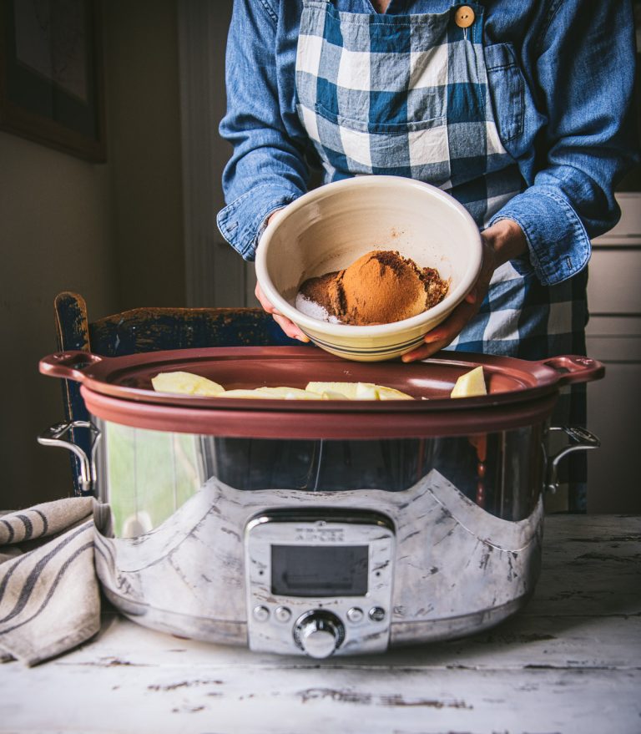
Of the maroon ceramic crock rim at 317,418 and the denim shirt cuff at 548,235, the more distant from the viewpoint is the denim shirt cuff.
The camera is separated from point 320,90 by 1.203 m.
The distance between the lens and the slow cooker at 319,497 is 0.724 m.
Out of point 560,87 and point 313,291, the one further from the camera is point 560,87.
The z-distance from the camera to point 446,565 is 0.745 m.
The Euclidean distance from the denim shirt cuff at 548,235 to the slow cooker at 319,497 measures 0.500 m.
